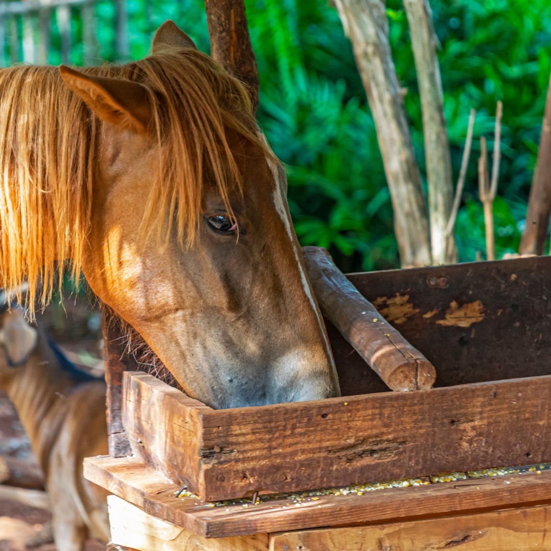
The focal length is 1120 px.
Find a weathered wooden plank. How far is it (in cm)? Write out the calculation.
Location: (164, 426)
Opposite edges: (131, 373), (195, 485)
Size in pixels = sqrt((195 - 131)^2 + (485 - 373)^2) = 129 px
Real size: about 18.3 cm
Distance from the camera = focal length * real size / size in pixels = 1120 * 18.3 / 129 = 158.9 cm
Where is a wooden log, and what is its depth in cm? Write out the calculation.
Location: (366, 326)
Opposite edges: (302, 249), (420, 387)
Size in pixels = sqrt((420 - 302)^2 + (387 - 249)^2) = 182 px
Real size: about 29.6 cm
Distance from the camera = focal length * real size / size in pixels = 1120 * 29.6 / 182 = 182.2 cm
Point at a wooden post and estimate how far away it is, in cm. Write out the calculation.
Location: (116, 385)
Opposite edges: (107, 312), (118, 456)
Size in pixels = sqrt((118 - 107)^2 + (456 - 312)^2) = 144 px
Real size: about 23.4 cm
Distance from the camera = focal length * real size / size in pixels = 1120 * 23.4 / 144 = 182.0 cm
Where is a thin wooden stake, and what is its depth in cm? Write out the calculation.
Location: (461, 174)
Opposite edges: (449, 234), (474, 110)
Size in pixels = sqrt((474 - 449)^2 + (234 - 110)^2) = 126 px
Real size: about 34.3 cm
Distance from the camera = focal length * real size / size in pixels = 1120 * 34.3 / 126 = 304.9 cm
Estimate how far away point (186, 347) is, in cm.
175.2
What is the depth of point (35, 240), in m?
1.821
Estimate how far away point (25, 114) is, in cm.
179.6
